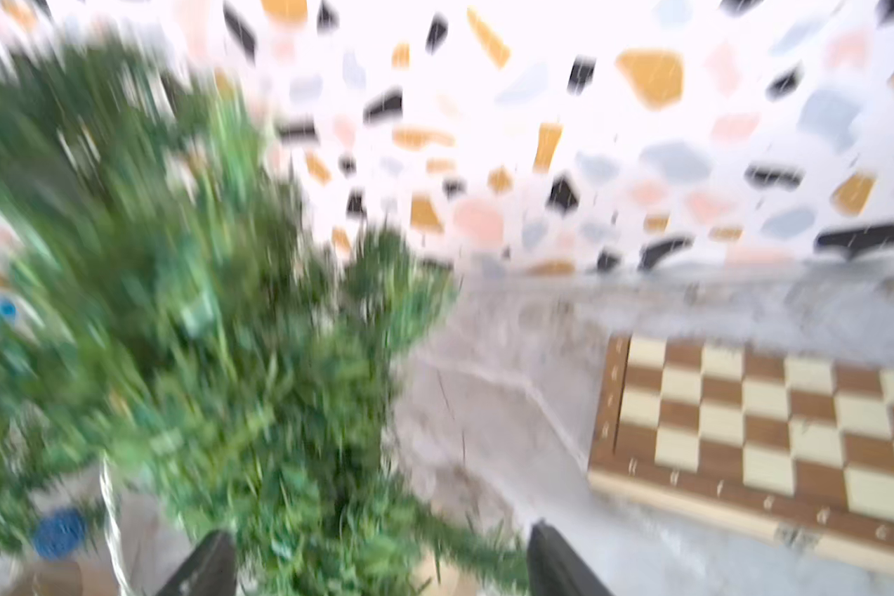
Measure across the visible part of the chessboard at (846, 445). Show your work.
Physical size ≈ 12.9 cm
Endpoints: (817, 554), (868, 367)
Apparent size = √((868 − 817)² + (554 − 367)²) = 194 px
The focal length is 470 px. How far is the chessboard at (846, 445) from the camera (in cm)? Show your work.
Depth = focal length × physical size / apparent size = 470 × 12.9 / 194 = 31.3 cm
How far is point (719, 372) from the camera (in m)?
0.36
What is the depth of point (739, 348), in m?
0.40
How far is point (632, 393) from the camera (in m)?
0.38
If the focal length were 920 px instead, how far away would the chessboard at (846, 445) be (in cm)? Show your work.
Depth = focal length × physical size / apparent size = 920 × 12.9 / 194 = 61.2 cm
